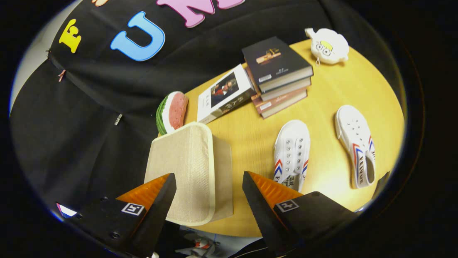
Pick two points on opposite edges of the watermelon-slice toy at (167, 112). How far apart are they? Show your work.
Actual size ≈ 14.7 cm
Edges: (156, 111), (185, 116)
Size in pixels = √((185 − 156)² + (116 − 111)²) = 29 px
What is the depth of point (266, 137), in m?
0.383
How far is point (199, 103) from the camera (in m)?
0.636
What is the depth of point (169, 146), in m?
0.350
